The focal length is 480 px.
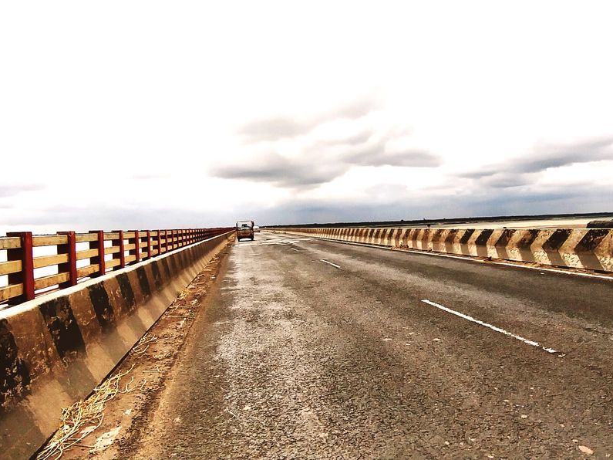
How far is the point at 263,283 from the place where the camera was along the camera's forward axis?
12.0 m

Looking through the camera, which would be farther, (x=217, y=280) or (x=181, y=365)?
(x=217, y=280)

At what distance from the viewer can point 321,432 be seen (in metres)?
3.34

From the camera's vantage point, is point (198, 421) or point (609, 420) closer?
point (609, 420)

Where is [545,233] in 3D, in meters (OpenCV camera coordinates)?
(6.69, 0.10, 12.68)

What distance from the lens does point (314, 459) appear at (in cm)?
296

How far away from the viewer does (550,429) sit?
10.1 ft

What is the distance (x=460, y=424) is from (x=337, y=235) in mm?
45884

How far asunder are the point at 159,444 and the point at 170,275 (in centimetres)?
764

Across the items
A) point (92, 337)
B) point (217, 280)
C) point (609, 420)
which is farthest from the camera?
point (217, 280)

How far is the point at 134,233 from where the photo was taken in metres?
10.8

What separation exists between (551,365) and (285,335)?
329cm

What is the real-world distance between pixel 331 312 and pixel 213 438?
175 inches

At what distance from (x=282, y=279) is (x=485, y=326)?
7351 millimetres

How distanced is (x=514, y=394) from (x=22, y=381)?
3.73 meters

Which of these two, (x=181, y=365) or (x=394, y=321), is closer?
(x=181, y=365)

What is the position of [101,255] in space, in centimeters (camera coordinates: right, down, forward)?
(-300, 39, 741)

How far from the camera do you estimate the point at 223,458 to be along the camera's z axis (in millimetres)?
3101

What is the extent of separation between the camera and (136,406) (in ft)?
13.7

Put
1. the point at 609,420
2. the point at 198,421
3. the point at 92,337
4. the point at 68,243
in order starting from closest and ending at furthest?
the point at 609,420 → the point at 198,421 → the point at 92,337 → the point at 68,243

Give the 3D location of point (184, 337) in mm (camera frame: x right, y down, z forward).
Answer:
(-1632, 1472, 6717)

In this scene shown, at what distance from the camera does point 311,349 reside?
5.55 meters

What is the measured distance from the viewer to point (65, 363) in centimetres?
439
